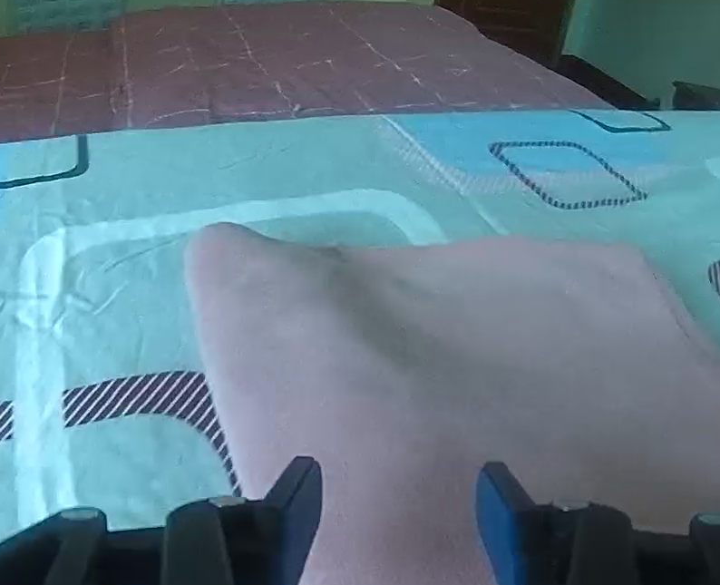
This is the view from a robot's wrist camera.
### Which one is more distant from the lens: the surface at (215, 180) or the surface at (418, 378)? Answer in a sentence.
Seen from the camera, of the surface at (215, 180) and the surface at (418, 378) the further one is the surface at (215, 180).

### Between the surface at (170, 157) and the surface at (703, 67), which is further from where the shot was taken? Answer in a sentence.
Given the surface at (703, 67) and the surface at (170, 157), the farther one from the lens is the surface at (703, 67).

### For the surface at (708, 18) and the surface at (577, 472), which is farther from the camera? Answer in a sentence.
When the surface at (708, 18) and the surface at (577, 472) are compared by camera distance, the farther is the surface at (708, 18).

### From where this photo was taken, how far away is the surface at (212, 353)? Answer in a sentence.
In camera coordinates, the surface at (212, 353) has a depth of 28.2 cm.

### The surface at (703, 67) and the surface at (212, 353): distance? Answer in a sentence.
The direct distance between the surface at (703, 67) and the surface at (212, 353) works out to 299.4 cm.

